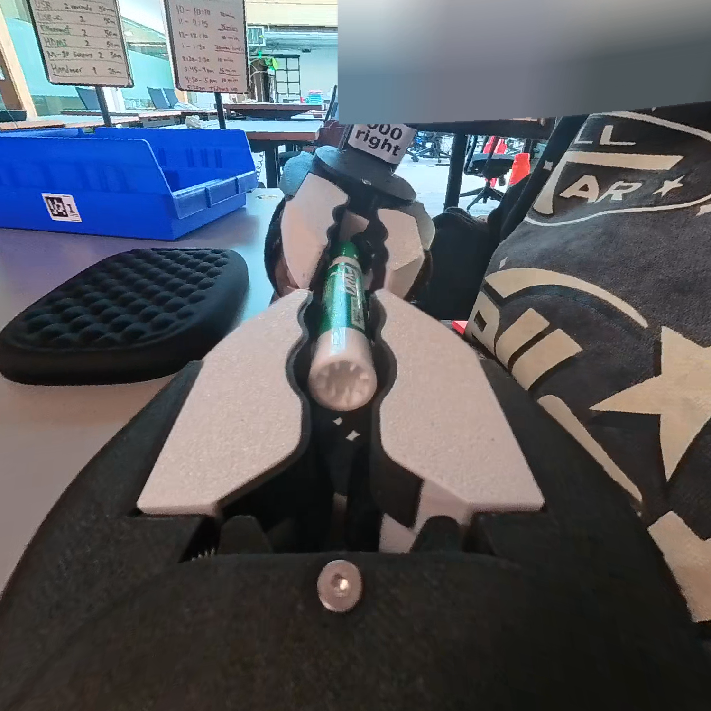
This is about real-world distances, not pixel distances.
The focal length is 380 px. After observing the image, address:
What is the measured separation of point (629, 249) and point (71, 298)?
12.43 inches

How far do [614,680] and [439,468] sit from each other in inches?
1.27

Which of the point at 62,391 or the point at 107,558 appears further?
the point at 62,391

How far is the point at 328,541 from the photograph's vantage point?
14.1 cm

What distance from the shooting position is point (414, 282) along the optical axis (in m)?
0.18

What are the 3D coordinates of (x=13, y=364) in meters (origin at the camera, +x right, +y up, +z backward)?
(-0.183, -0.004, -0.199)

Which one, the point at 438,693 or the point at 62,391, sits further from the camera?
the point at 62,391

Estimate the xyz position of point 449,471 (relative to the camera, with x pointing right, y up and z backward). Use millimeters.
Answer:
(17, -20, -70)

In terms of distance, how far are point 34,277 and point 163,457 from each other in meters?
0.36

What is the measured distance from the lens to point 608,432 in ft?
0.42

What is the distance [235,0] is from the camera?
1.14 m

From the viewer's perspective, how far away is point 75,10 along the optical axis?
107.6 cm

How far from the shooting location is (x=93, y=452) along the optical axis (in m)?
0.17

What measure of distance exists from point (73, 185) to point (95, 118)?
147.99 inches

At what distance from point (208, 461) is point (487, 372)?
2.48 inches

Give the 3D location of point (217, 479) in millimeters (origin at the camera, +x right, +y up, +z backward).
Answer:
(-24, -21, -68)

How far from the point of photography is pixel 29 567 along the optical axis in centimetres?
5.7

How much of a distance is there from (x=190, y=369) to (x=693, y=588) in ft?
0.44

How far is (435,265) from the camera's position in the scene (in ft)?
1.11

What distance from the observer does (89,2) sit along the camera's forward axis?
1079 millimetres
